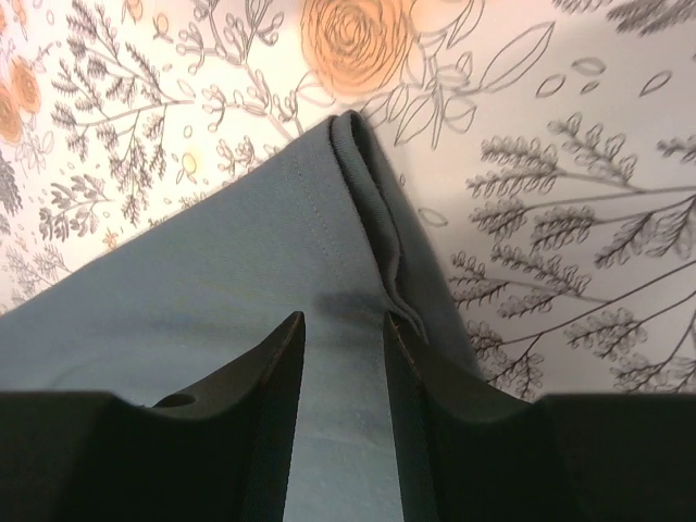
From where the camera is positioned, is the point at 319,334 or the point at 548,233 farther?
the point at 319,334

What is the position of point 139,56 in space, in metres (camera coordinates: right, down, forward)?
(-0.090, -0.090, 0.182)

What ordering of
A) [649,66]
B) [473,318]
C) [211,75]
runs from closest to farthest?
[649,66] → [473,318] → [211,75]

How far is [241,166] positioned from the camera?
170mm

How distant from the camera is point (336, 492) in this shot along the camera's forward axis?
0.21 metres

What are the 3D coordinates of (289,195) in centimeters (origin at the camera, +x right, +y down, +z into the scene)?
(-2.1, -2.6, 15.7)

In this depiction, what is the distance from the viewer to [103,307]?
27.1 centimetres

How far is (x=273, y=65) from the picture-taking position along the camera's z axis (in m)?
0.15

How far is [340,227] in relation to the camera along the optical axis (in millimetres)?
149

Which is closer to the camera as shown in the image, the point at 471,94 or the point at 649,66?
the point at 649,66

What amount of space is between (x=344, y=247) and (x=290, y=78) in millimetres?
60

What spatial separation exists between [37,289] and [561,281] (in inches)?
14.80

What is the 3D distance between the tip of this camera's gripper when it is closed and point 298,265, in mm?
31

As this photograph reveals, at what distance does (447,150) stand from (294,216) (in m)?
0.06

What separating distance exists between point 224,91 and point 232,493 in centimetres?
14.4

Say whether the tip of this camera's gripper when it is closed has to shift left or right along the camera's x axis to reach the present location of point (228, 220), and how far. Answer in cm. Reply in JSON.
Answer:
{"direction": "left", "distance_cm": 4.9}

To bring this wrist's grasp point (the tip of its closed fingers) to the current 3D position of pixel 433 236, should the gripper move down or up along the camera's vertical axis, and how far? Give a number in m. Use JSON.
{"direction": "up", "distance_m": 0.028}

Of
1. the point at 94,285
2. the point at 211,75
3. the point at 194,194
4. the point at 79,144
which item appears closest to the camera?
the point at 211,75

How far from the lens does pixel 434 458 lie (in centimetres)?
6.5

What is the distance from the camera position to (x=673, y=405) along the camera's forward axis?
33 millimetres

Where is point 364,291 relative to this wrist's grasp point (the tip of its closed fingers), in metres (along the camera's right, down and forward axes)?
(0.007, -0.010, 0.005)

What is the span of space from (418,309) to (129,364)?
0.729 feet

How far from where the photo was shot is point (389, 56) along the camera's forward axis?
123 millimetres

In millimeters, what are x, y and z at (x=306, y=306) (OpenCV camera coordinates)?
(-17, 16, 174)

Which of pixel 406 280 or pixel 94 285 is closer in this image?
pixel 406 280

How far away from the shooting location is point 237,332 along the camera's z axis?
202 millimetres
